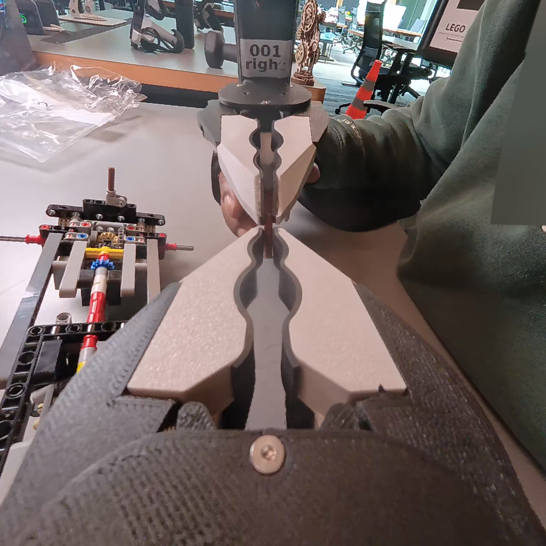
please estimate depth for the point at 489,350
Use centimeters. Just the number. 21.8
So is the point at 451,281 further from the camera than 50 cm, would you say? Nope.
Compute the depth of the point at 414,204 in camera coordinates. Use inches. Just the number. 15.8
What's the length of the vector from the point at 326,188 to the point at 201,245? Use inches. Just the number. 7.1
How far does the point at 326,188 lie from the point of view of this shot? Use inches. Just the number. 14.5
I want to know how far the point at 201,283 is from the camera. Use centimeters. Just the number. 9.5
